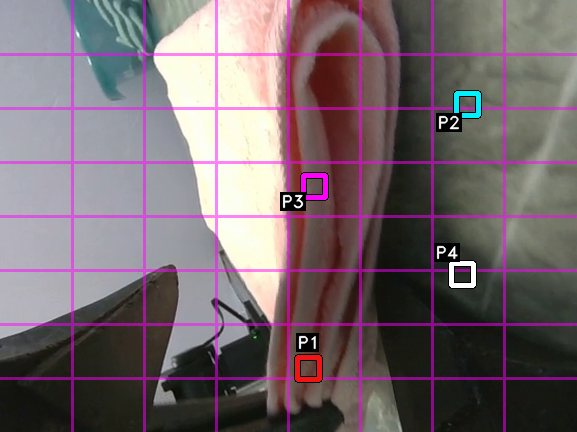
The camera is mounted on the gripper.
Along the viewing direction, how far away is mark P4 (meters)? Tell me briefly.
It's roughly 0.106 m from the lens.
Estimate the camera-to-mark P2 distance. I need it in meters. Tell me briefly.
Maybe 0.084 m.
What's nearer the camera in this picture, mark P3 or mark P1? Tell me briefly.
It looks like mark P3 is nearer.
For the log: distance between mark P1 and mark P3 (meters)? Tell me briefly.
Best guess: 0.068 m.
